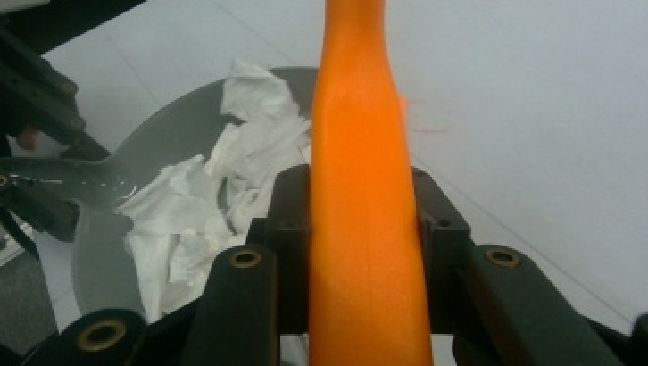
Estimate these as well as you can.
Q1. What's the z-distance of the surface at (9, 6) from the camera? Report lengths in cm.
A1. 19.1

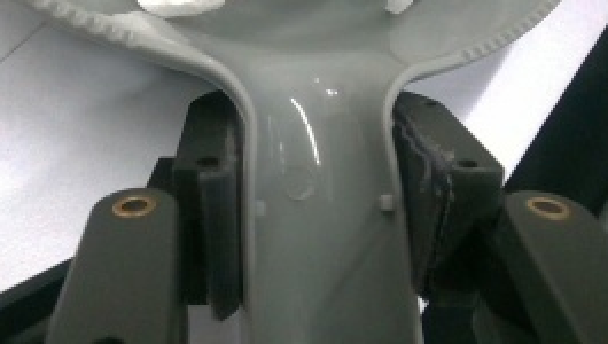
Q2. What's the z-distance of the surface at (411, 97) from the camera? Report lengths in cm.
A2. 10.5

